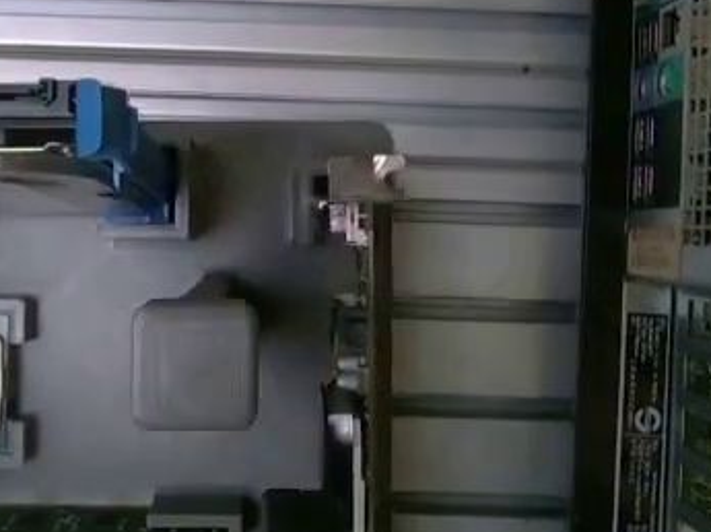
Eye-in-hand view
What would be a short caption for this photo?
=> Computer parts on a ribbed metal table
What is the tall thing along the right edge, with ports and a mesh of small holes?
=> The back of a computer
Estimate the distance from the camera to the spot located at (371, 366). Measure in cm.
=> ~25.4 cm
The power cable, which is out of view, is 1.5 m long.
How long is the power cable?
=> 1.5 m
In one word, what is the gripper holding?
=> Nothing
